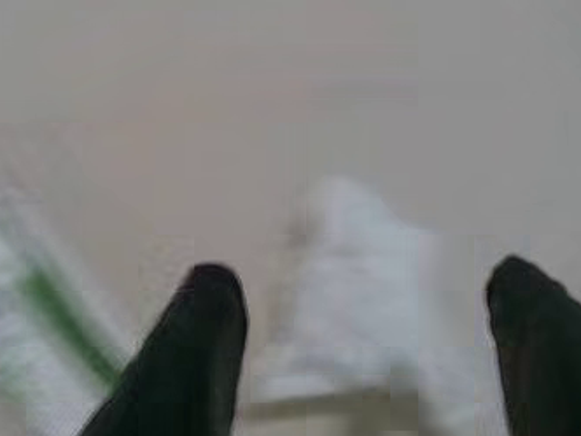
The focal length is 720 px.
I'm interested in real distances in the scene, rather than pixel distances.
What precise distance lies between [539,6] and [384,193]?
12.5 cm

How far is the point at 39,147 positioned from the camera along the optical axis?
21.7cm

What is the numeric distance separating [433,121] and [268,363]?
0.10 m

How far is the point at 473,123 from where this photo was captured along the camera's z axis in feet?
0.77

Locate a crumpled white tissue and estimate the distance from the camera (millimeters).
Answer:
(363, 309), 182 millimeters

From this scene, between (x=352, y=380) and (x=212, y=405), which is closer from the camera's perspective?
(x=212, y=405)

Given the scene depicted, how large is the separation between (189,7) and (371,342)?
0.15 metres

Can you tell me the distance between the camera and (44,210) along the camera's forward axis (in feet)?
0.66

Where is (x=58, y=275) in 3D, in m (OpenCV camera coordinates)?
(-0.061, 0.015, 0.190)

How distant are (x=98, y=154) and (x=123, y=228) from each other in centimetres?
2.9

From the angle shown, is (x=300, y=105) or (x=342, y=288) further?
(x=300, y=105)

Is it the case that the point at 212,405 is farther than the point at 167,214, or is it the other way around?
the point at 167,214

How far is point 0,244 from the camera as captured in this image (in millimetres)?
194

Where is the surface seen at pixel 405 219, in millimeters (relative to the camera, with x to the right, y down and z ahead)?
(33, 0, 205)

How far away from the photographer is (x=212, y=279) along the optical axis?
98 mm

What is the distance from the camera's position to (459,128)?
23.2cm

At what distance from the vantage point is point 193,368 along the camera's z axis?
77mm

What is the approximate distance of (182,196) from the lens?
208 mm
